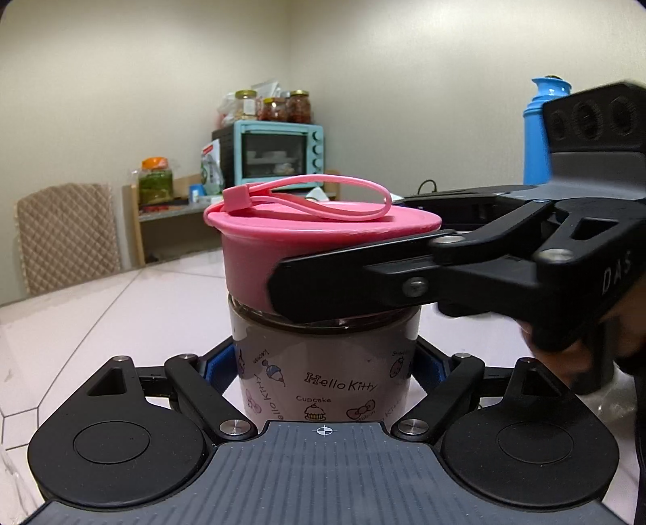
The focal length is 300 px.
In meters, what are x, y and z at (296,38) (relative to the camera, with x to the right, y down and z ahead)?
(-0.152, -1.188, 1.242)

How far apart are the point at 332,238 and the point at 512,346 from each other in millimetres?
266

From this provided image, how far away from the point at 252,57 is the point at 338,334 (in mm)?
1570

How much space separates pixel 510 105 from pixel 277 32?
122.9 centimetres

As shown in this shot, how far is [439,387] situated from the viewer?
7.8 cm

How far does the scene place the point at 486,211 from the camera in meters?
0.135

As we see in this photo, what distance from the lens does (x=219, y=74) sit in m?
1.123

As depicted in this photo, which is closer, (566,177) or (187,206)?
(566,177)

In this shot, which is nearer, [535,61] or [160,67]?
[535,61]

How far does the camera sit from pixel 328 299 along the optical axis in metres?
0.083

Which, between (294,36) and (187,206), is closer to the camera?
(187,206)

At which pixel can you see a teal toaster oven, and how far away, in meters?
[279, 156], 1.173 meters

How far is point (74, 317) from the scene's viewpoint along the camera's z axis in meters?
0.290

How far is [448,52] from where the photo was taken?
79.1 cm

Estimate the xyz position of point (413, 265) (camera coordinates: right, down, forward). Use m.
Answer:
(0.021, -0.001, 0.072)

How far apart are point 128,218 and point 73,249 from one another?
252mm

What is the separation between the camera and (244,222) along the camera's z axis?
91 mm

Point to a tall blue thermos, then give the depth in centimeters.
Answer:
(539, 133), 34.1 centimeters

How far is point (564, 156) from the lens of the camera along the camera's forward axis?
0.121m
